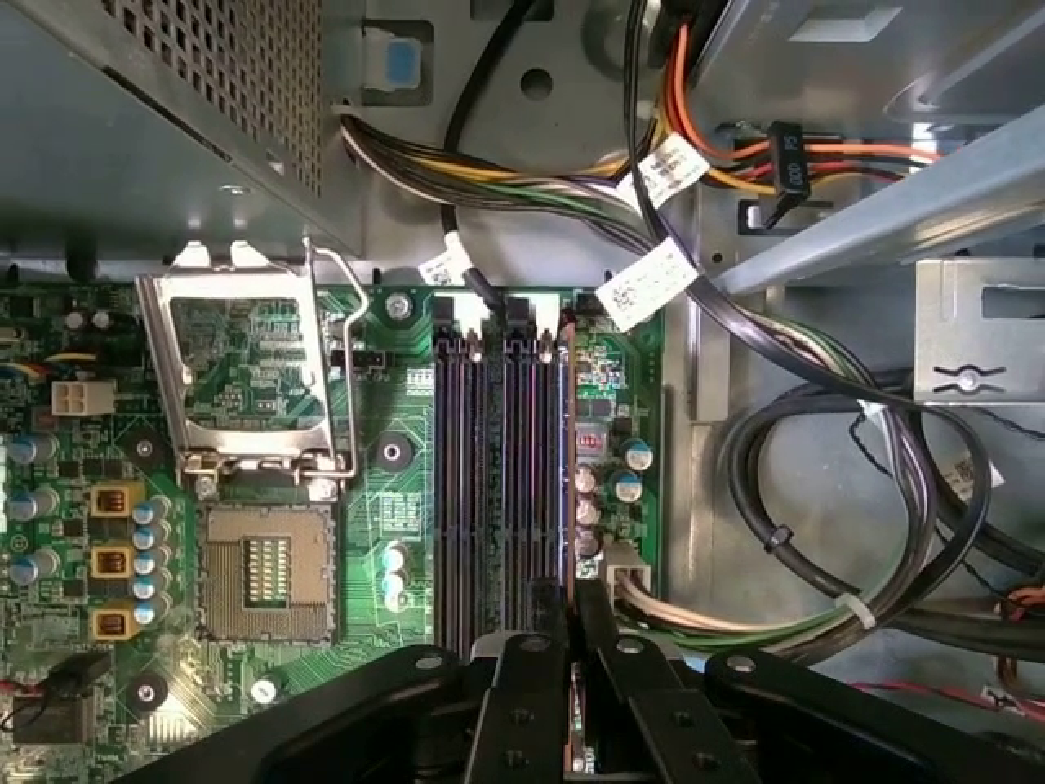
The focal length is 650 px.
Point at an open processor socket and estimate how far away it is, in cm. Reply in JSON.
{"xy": [270, 572], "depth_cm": 19.4}
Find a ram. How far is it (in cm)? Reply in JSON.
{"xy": [567, 459], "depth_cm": 18.6}
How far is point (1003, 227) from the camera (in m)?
0.119
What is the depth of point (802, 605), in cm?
20.9
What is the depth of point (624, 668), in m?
0.107
